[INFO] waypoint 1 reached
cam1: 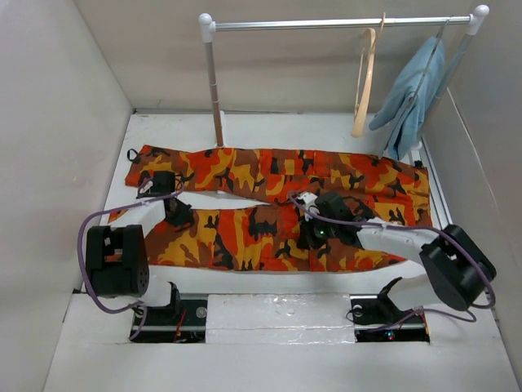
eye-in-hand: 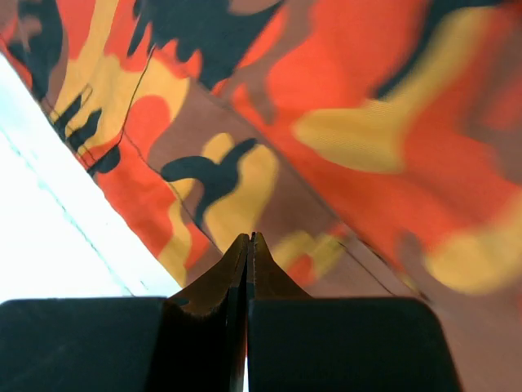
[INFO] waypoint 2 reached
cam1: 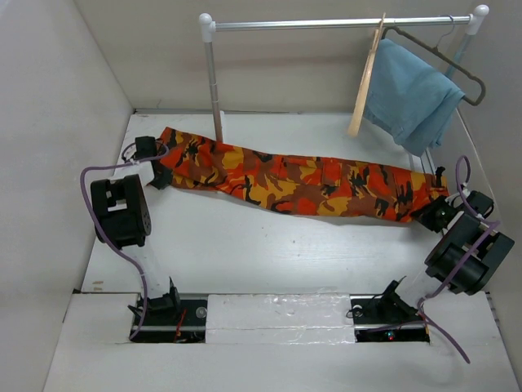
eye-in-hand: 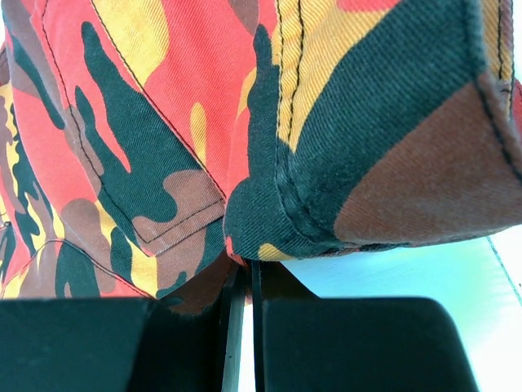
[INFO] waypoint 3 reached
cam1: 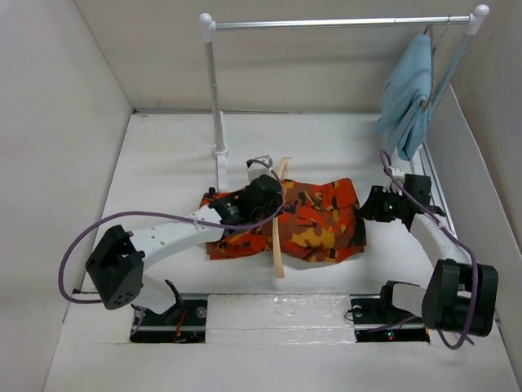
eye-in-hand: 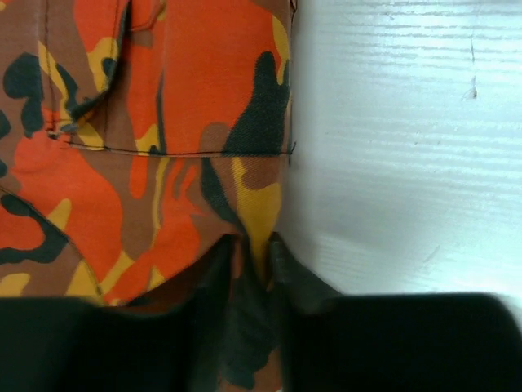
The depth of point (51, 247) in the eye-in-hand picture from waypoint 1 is 0.303 m.
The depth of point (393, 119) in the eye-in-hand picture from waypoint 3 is 0.156 m.
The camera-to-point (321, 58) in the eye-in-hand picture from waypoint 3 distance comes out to 0.163 m.
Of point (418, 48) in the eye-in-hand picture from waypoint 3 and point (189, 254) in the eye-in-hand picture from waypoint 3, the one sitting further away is point (189, 254) in the eye-in-hand picture from waypoint 3.
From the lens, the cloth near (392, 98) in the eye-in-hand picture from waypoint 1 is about 0.156 m away.
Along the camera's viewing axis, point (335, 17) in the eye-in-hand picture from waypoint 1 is 0.162 m out.
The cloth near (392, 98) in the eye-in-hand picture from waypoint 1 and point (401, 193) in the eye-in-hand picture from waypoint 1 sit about 0.047 m from each other.
